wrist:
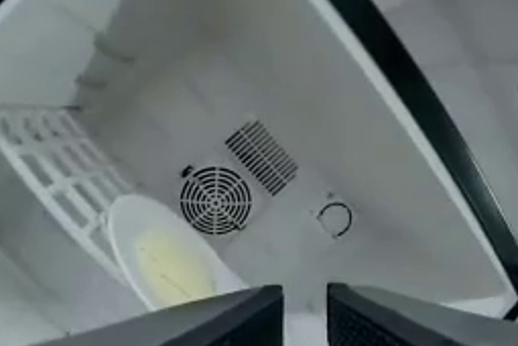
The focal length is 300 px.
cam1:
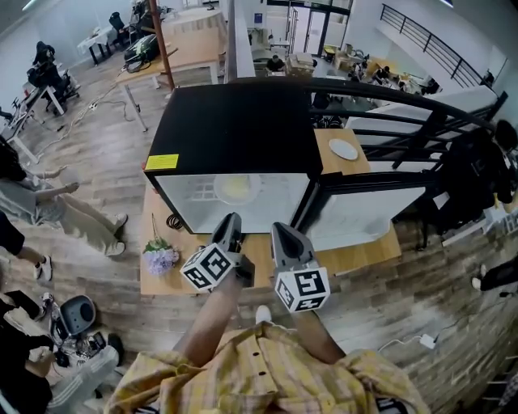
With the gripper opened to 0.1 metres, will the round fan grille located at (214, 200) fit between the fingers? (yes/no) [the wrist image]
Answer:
yes
